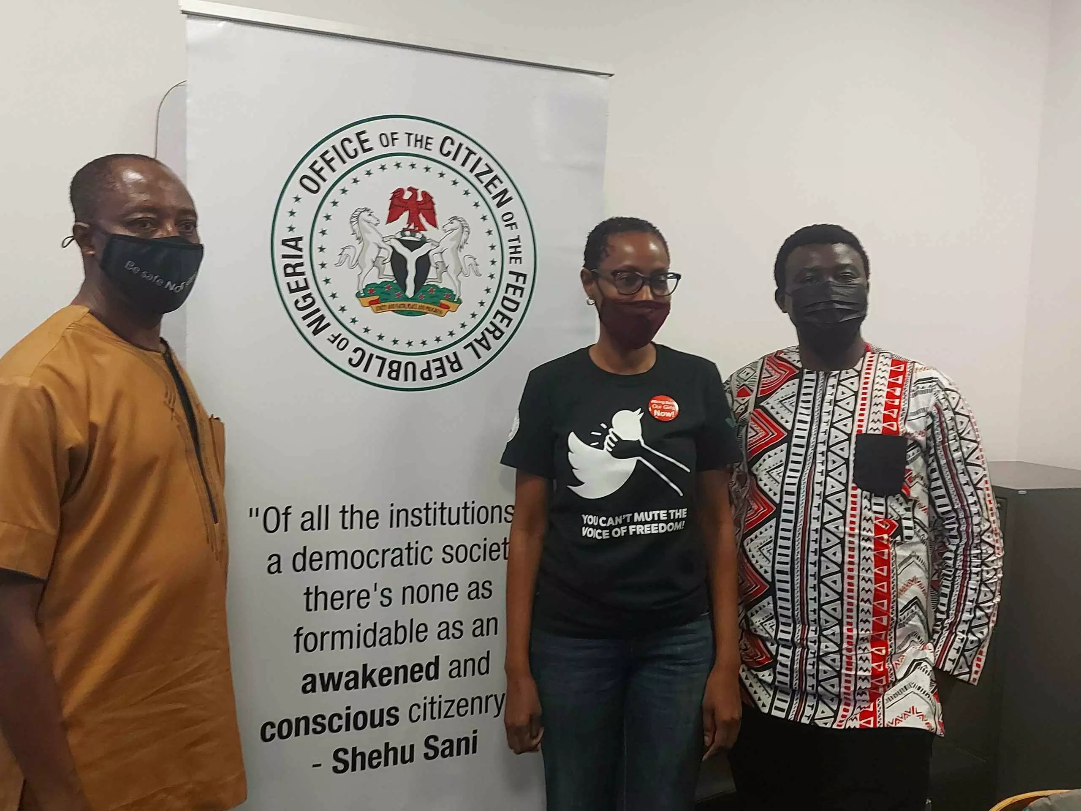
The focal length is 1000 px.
What's the length of the vector from the surface at (x=413, y=151) to the black t-shirt at pixel (x=622, y=489)?
A: 1.7 metres
B: 0.8 metres
=> B
As seen in the photo, which lies farther from the camera: the surface at (x=251, y=227) or the surface at (x=129, y=313)?
A: the surface at (x=129, y=313)
B: the surface at (x=251, y=227)
=> B
quick q: the red and white patterned shirt under 4 metres from the cam?
A: No
B: Yes
=> B
What's the spatial distance between the black face mask at pixel (x=151, y=269) and the red face mask at pixel (x=632, y=320)?
A: 0.5 metres
B: 1.2 metres
C: 0.8 metres
=> C
Between the eyeglasses and the black face mask at pixel (x=151, y=269), which is further from where the shot was taken?
A: the black face mask
B: the eyeglasses
=> B
How far is the eyeglasses at pixel (x=640, y=279) located from the red and white patterned shirt at pixel (x=861, y=539)?
A: 0.6 metres
B: 1.2 metres
C: 0.1 metres
D: 0.3 metres
=> A
